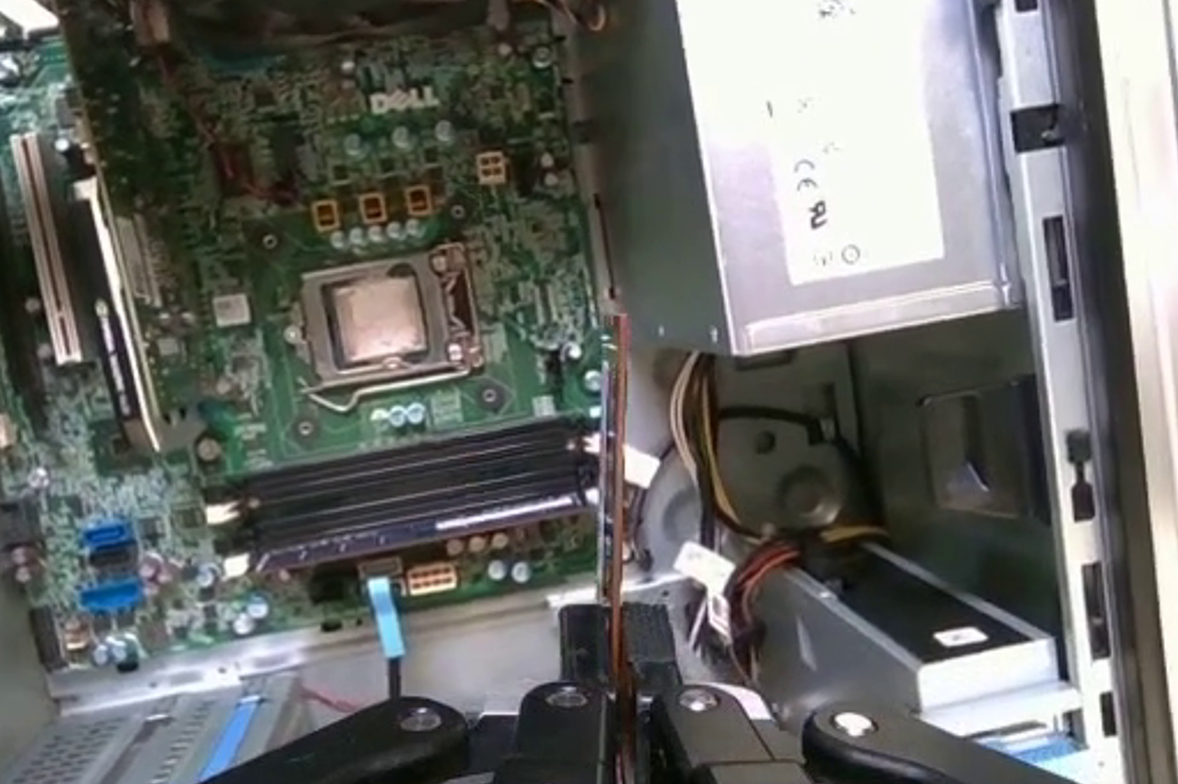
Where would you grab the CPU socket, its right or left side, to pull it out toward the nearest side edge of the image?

Left

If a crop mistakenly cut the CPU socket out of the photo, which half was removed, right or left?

Left

